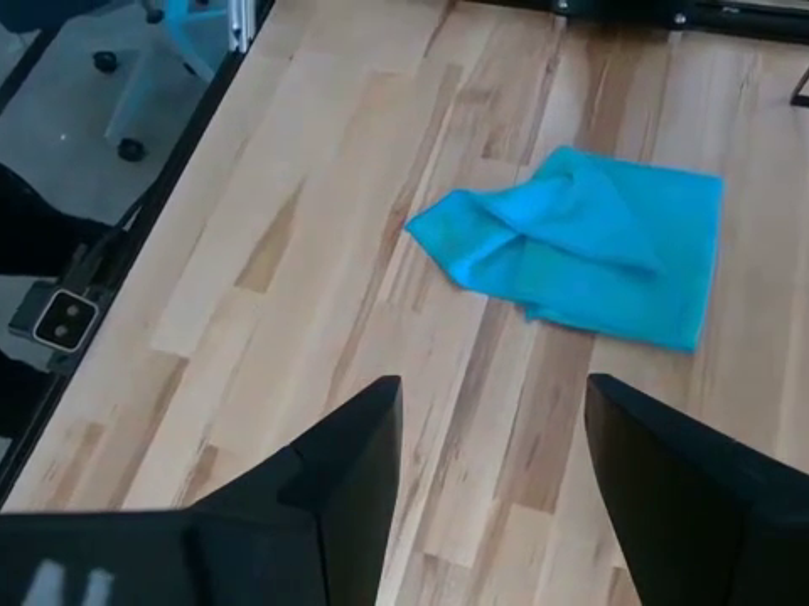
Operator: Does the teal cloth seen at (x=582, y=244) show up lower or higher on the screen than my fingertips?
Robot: higher
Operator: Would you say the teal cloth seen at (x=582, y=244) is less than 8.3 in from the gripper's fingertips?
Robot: no
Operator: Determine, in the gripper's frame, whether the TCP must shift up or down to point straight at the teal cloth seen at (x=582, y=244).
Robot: down
